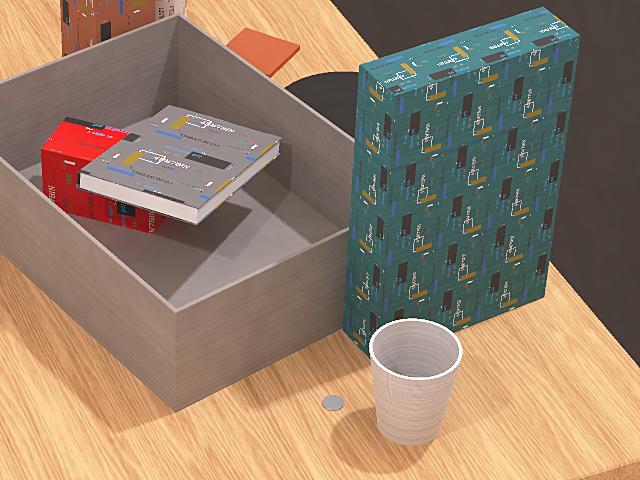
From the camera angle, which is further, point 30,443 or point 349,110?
point 349,110

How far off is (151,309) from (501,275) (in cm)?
35.5

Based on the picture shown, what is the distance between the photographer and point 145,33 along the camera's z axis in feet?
7.328

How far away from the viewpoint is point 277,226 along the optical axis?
7.085 ft

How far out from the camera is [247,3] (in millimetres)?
2503

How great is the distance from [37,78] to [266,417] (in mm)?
467

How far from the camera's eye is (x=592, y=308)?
9.058 ft

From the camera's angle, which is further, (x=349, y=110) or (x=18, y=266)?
(x=349, y=110)

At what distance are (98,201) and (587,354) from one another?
0.517 m

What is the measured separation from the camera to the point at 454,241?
1.966 m

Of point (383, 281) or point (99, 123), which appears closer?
point (383, 281)

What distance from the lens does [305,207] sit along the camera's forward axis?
218.7 cm

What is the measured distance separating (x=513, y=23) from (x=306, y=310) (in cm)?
33.2

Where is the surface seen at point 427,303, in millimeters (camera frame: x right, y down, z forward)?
(102, 60, 1995)

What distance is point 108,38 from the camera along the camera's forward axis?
222.1 centimetres

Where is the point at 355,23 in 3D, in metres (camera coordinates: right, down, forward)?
(0.055, -0.336, 3.275)

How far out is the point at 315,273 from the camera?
6.457ft
